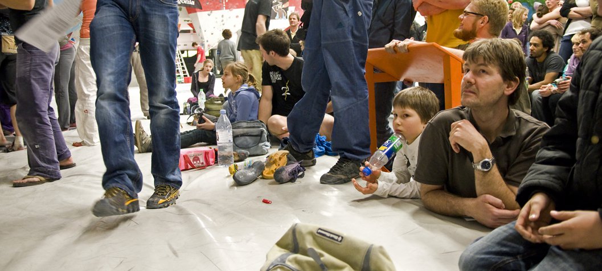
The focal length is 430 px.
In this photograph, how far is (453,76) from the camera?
1.99 metres

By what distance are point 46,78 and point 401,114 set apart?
2.01 m

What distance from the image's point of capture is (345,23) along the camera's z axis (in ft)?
7.47

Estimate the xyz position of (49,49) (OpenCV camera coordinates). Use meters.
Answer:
(-0.92, -0.31, 1.59)

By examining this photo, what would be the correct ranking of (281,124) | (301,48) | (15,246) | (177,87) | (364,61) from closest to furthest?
(15,246) → (364,61) → (281,124) → (301,48) → (177,87)

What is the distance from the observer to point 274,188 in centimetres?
229

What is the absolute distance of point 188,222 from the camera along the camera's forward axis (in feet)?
5.75

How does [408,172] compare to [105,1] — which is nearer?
[105,1]

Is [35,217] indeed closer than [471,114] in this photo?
No

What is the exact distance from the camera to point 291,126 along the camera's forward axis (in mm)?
2688

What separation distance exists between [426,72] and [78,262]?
1.84 metres

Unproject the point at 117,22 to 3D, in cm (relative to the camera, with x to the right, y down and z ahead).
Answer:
(-76, -47, 179)

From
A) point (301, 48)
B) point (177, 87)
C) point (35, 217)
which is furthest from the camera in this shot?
point (177, 87)

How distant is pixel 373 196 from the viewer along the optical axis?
6.70 ft

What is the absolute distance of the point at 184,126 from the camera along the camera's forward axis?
5.18m

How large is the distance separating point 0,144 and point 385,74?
3513 mm

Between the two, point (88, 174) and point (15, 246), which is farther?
point (88, 174)

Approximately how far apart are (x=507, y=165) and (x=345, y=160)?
0.94 meters

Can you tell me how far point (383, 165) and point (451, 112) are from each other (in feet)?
2.51

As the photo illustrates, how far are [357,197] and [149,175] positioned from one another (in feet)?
4.70

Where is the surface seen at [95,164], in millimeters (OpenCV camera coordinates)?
(-1452, 208, 3074)

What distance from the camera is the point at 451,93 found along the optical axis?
1.99m

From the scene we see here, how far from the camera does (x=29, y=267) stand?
142 cm
